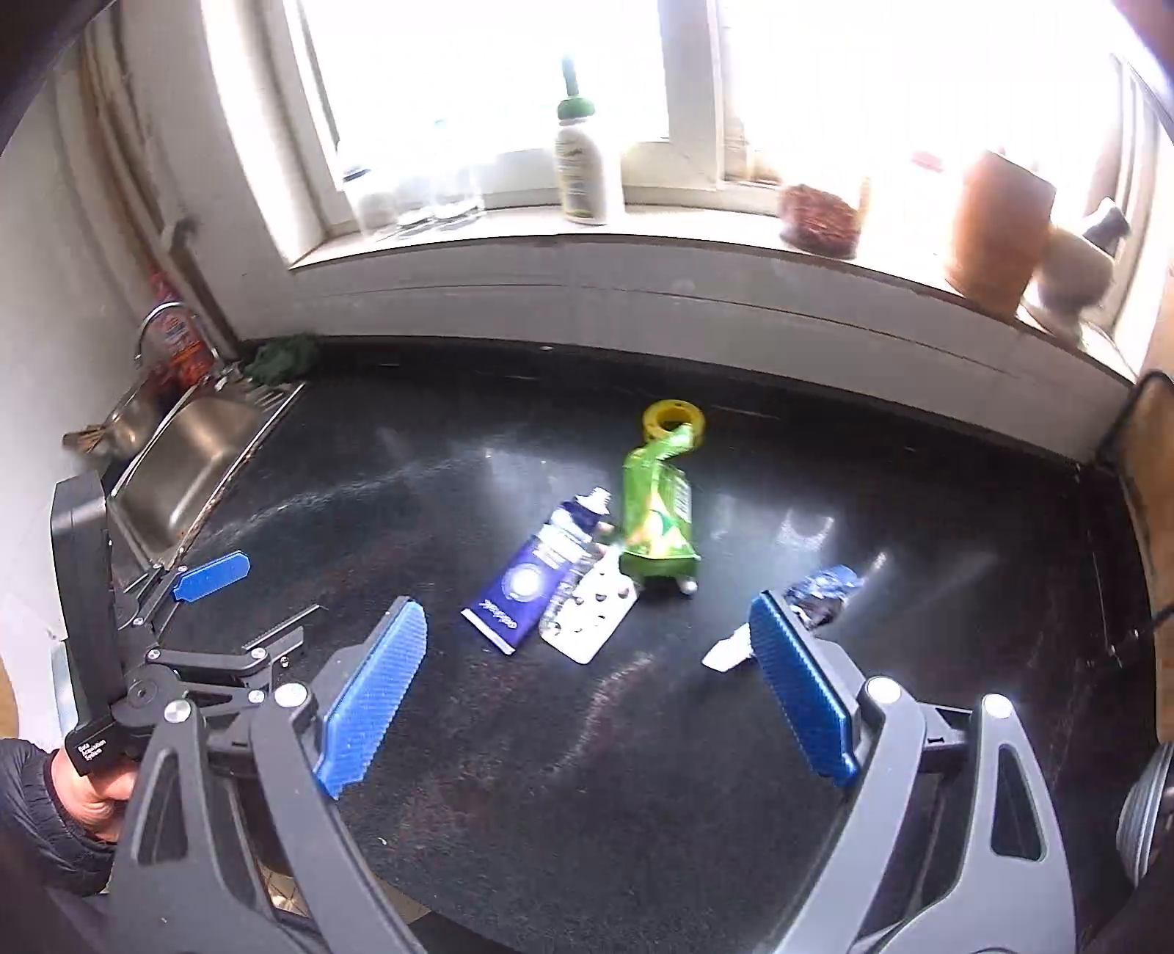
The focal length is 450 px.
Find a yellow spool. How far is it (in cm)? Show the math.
Location: (662, 415)
Edges: (642, 417), (703, 426)
Size in the image = √((703 - 642)² + (426 - 417)²) = 62 px
Actual size ≈ 5.9 cm
Depth = focal length × actual size / size in the image = 450 × 5.9 / 62 = 42.8 cm
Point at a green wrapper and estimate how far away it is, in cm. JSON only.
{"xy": [658, 498], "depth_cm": 33.6}
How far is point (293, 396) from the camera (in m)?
0.58
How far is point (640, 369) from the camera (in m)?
0.46
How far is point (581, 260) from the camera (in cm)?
39.3
